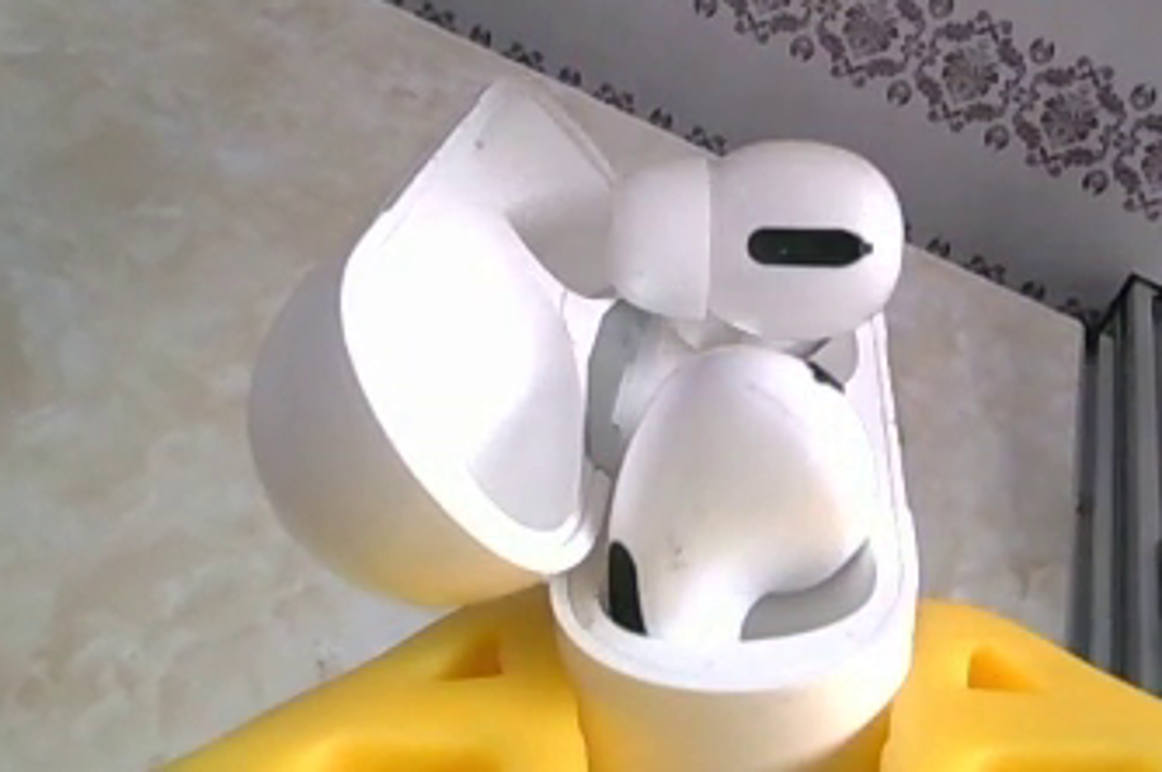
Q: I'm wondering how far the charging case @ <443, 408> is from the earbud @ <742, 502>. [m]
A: 0.018 m
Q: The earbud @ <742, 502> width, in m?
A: 0.015 m
